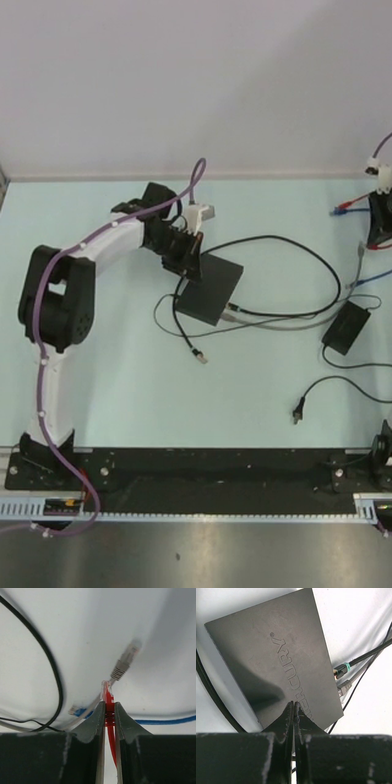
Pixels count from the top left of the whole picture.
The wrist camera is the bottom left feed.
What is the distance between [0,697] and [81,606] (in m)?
0.212

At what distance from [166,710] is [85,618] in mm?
144

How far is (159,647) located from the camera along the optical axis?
0.530ft

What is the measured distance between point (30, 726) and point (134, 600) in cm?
26.6

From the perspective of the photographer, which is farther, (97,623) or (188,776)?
(97,623)

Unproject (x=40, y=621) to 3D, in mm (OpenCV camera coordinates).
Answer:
(-67, -75, 190)

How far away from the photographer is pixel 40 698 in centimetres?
25.1

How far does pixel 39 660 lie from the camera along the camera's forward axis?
21.8cm

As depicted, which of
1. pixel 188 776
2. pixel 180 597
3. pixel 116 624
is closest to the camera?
pixel 188 776

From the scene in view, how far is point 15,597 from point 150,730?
232 millimetres

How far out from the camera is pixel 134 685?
7.52 inches

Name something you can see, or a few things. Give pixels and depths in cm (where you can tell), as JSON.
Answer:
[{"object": "loose grey plug", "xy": [126, 661], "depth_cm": 18.0}, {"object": "red plug", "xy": [109, 704], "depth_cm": 14.0}, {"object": "blue cable", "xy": [191, 717]}]

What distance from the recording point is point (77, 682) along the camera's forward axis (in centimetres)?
21.6

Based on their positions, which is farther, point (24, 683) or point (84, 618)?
point (24, 683)

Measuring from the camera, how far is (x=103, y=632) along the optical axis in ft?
0.566

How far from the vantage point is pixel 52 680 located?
0.228 m

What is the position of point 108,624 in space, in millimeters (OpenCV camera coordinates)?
(12, -65, 167)

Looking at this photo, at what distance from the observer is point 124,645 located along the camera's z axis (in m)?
0.172
